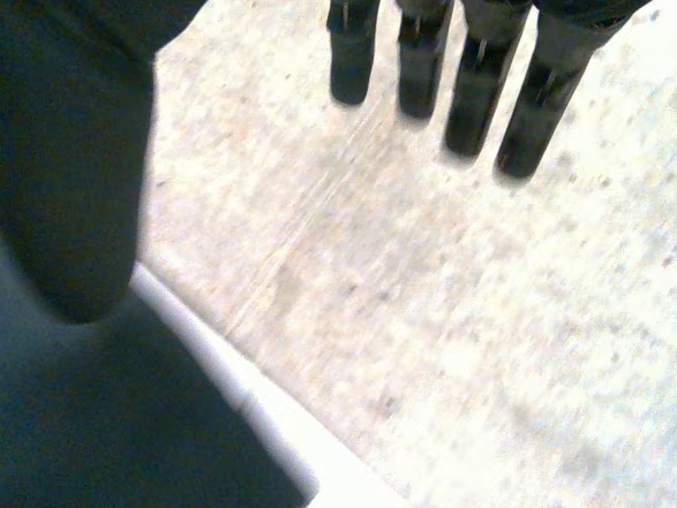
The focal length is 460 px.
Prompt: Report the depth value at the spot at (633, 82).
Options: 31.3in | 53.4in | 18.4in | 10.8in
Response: 18.4in

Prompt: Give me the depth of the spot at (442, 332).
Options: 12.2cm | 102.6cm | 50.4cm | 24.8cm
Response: 50.4cm

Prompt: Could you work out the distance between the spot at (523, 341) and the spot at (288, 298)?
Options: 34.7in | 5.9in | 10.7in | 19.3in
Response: 10.7in

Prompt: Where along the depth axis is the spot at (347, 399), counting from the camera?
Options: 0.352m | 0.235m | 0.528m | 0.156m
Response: 0.528m

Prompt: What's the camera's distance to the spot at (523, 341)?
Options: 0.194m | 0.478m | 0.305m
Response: 0.478m

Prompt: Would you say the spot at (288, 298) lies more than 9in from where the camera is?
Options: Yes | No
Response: Yes

